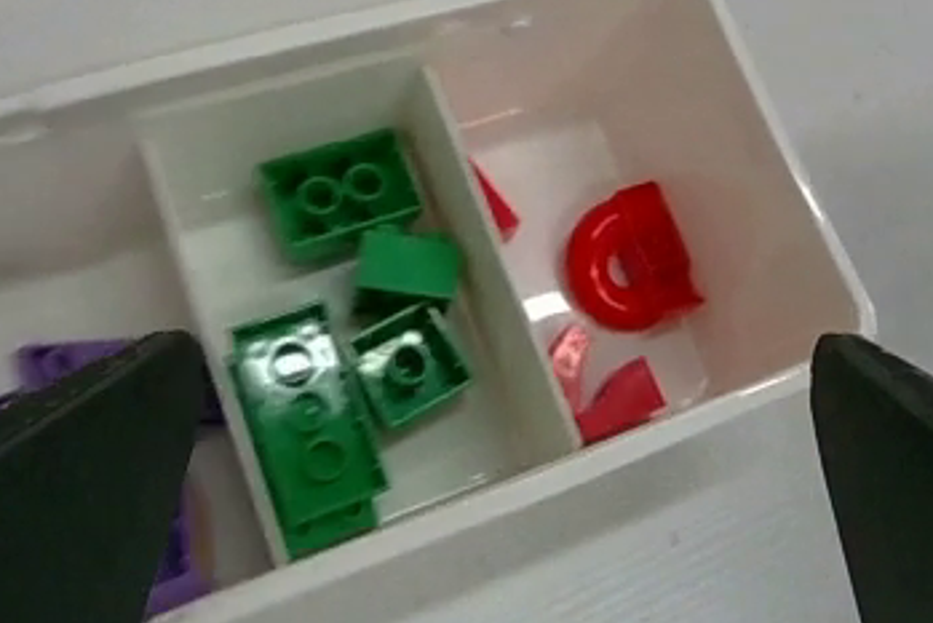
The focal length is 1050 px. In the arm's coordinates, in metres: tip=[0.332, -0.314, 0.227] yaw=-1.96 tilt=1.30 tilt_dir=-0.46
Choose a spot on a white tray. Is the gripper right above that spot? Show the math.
White tray: pixel (86, 207)
Spot straight below the gripper: (385, 543)
Gap right in the image ≈ -0.099 m
Gap up in the image ≈ 0.091 m
Image right, in the arm's axes = (cos(yaw), sin(yaw)) = (cos(-1.96), sin(-1.96)) = (-0.379, -0.925)
Image up, in the arm's axes = (-sin(yaw), cos(yaw)) = (0.925, -0.379)
Move = gap right × image right + gap up × image up = -0.099 × (-0.379, -0.925) + 0.091 × (0.925, -0.379) = (0.122, 0.057) m
Goal = tip + move = (0.332, -0.314) + (0.122, 0.057) = (0.454, -0.257) m
Distance to move = √(0.122² + 0.057²) = 0.135 m
Lined up (within 0.02 m)? 0.135 ≥ 0.02, so no
